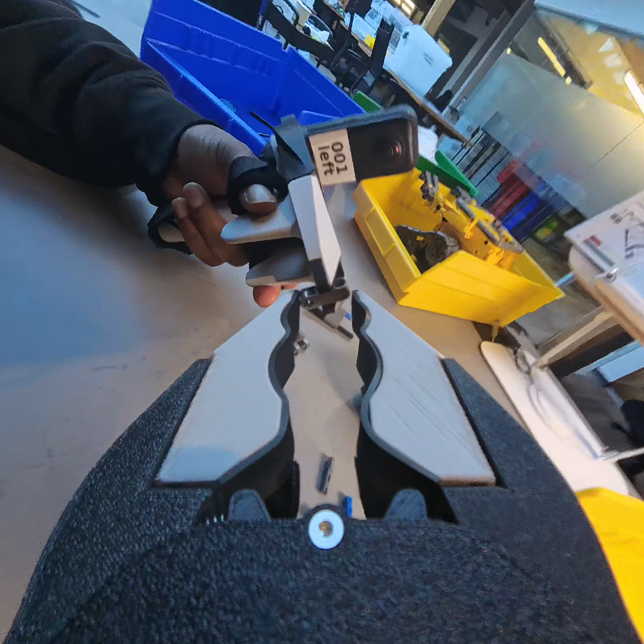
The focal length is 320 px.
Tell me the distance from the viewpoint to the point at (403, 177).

476 millimeters, roughly.

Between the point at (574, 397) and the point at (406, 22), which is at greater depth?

Probably the point at (406, 22).

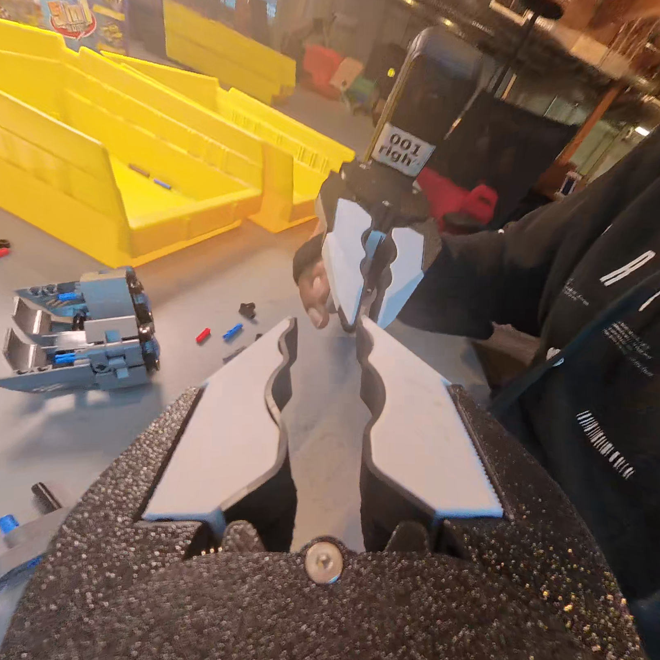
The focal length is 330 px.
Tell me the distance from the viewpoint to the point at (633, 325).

224 millimeters, roughly.

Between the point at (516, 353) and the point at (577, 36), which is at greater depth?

Probably the point at (577, 36).

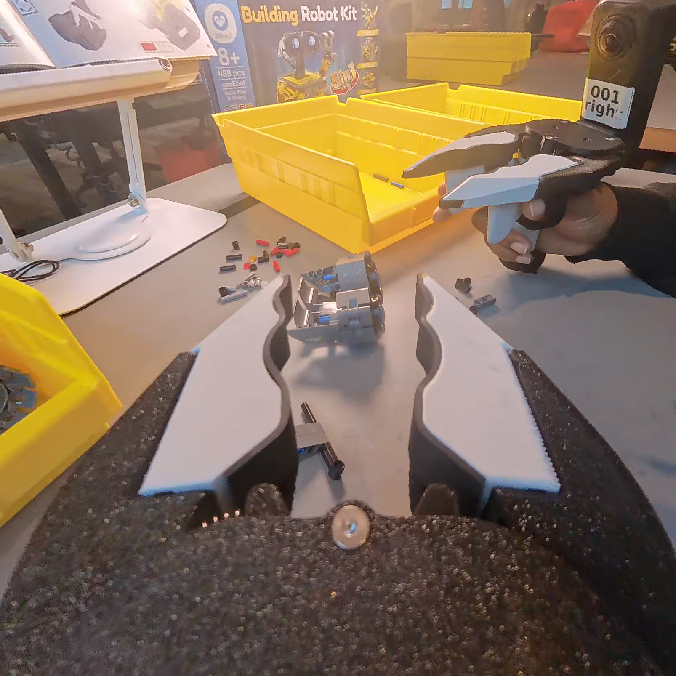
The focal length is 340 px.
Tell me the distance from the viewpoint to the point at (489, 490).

63 millimeters, roughly.

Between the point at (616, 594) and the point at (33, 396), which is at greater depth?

Probably the point at (33, 396).

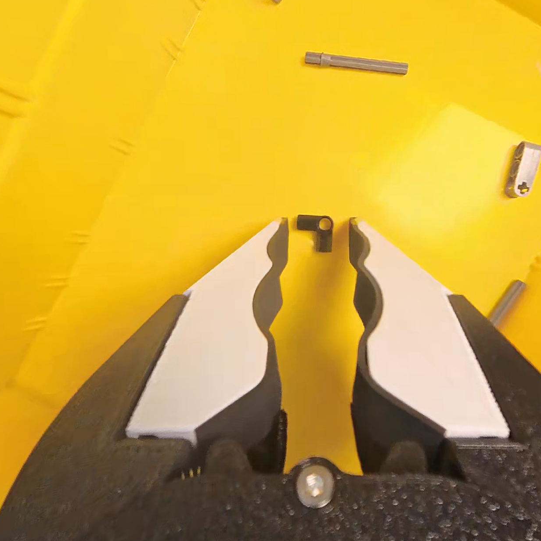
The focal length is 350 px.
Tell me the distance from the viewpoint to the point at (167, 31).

145 millimeters, roughly.

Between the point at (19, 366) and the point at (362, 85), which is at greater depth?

Probably the point at (19, 366).

